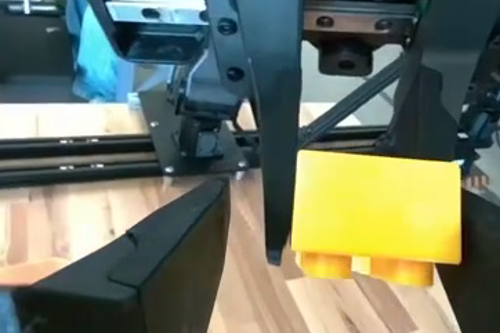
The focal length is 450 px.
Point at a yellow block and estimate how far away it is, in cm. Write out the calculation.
Pixel: (376, 202)
Endpoints: (292, 212), (460, 226)
Apparent size = sqrt((460 - 292)^2 + (226 - 212)^2) = 169 px
Physical size: about 3.3 cm
Depth = focal length * physical size / apparent size = 450 * 3.3 / 169 = 8.8 cm
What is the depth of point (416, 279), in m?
0.091
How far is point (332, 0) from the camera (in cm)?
16.5
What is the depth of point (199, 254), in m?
0.082
